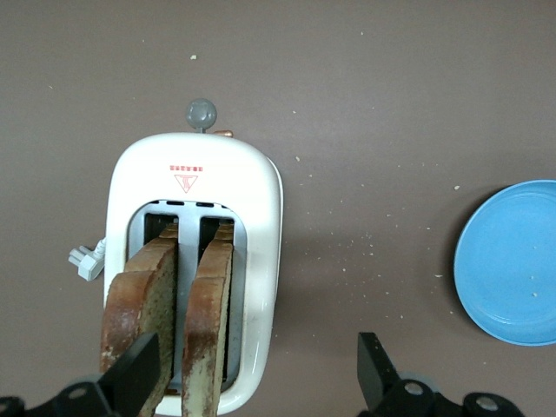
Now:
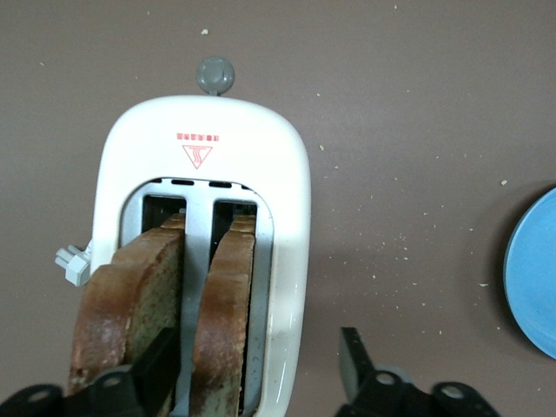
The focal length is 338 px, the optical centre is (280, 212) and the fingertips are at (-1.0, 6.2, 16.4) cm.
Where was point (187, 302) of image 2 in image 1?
[181, 295]
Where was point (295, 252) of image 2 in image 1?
[265, 257]
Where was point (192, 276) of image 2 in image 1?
[184, 275]
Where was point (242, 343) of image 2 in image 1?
[217, 327]
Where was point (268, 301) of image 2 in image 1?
[244, 294]
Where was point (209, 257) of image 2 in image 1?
[197, 260]
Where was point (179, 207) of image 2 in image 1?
[173, 217]
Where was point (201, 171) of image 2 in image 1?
[190, 194]
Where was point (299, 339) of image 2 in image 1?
[271, 323]
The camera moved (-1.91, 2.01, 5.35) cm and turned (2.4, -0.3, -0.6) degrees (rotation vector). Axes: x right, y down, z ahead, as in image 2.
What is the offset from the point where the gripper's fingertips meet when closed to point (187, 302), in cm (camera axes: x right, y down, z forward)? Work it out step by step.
In image 1: (181, 295)
Lens distortion: small
Without the rotation = (181, 295) rotated by (-2.4, 0.3, 0.6) degrees = (181, 309)
Disparity in y = 309 − 302 = 7 px, too small to triangulate
Depth by eye ≈ 20.1 cm
Right of the camera = (x − centre x) × depth ÷ focal length = (187 − 280) × 20.1 ÷ 338 = -5.5 cm
Down from the camera = (y − centre y) × depth ÷ focal length = (302 − 212) × 20.1 ÷ 338 = 5.4 cm
Offset = (right, down, depth) − fingertips = (-5.5, 5.4, 20.1) − (-1.0, 6.2, 16.4) = (-4.5, -0.8, 3.7) cm
Between the fingers? no
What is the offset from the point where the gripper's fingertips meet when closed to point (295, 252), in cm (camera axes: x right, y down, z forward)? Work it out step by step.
In image 1: (265, 257)
Lens distortion: small
Without the rotation = (265, 257) rotated by (-2.4, 0.3, 0.6) degrees = (266, 271)
Disparity in x = 266 − 295 = -29 px
Pixels from centre = 266 − 280 = -14 px
Depth = (focal length × move right − pixels from centre × move ahead) ÷ disparity = (338 × (-1.91) − (-14) × 5.35) ÷ (-29) = (-645.58 − (-74.9)) ÷ (-29) = -570.68 ÷ (-29) = 19.7 cm
Right of the camera = (x − centre x) × depth ÷ focal length = (295 − 280) × 19.7 ÷ 338 = 0.9 cm
Down from the camera = (y − centre y) × depth ÷ focal length = (252 − 212) × 19.7 ÷ 338 = 2.3 cm
Offset = (right, down, depth) − fingertips = (0.9, 2.3, 19.7) − (-1.0, 6.2, 16.4) = (1.9, -3.9, 3.3) cm
Between the fingers? no
